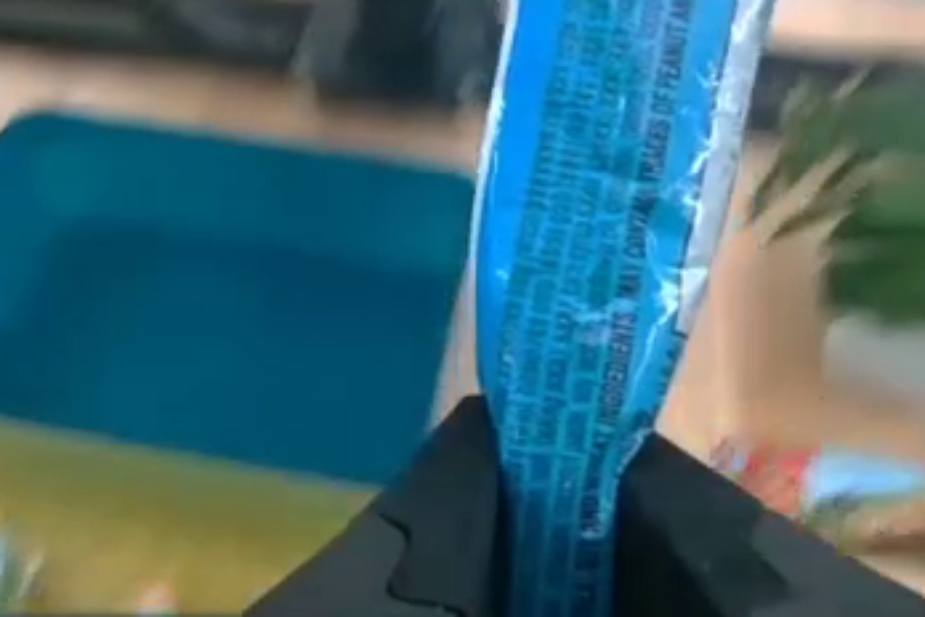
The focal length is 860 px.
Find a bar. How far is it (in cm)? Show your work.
Pixel: (636, 17)
Endpoints: (474, 275), (689, 311)
Span in the image = √((689 - 474)² + (311 - 275)²) = 218 px
True span ≈ 2.1 cm
Distance from the camera = focal length · true span / span in the image = 860 · 2.1 / 218 = 8.3 cm
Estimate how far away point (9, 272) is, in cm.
45.0
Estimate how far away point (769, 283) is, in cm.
48.0
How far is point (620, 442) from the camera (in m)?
0.083
